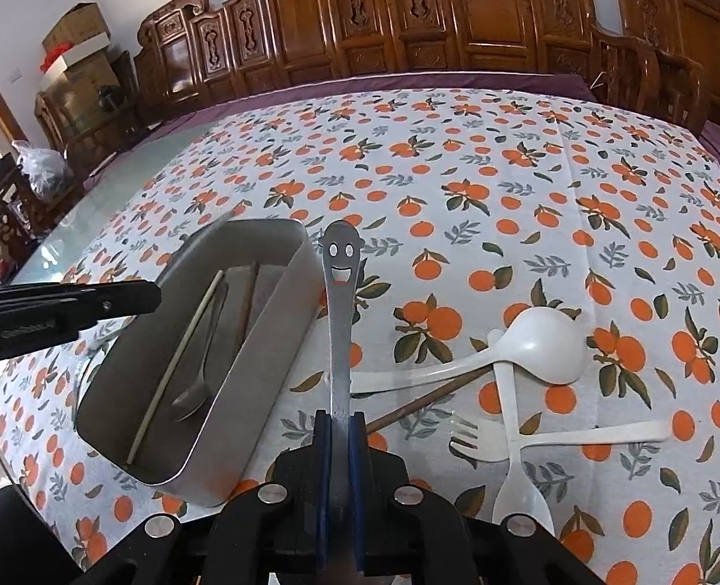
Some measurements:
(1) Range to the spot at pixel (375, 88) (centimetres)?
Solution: 100.0cm
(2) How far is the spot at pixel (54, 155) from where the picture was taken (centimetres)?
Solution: 128.7cm
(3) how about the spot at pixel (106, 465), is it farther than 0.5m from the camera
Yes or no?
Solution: no
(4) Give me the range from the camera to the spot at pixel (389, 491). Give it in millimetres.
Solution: 80mm
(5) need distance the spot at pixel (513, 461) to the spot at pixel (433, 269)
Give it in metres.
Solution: 0.156m
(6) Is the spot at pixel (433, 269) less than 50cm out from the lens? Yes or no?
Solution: yes
